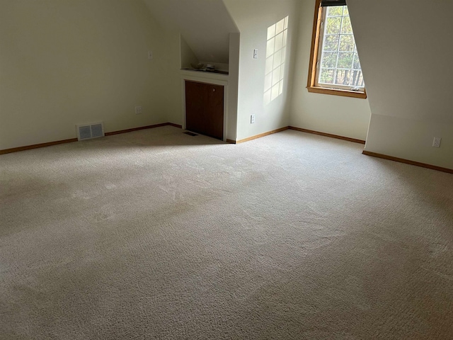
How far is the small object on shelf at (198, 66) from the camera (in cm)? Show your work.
Endpoints: (191, 66), (204, 66)
Actual size ≈ 21.2 cm
Apparent size = 204 - 191 = 13 px
Focal length ≈ 340 px
Depth = focal length * actual size / apparent size = 340 * 21.2 / 13 = 554.5 cm
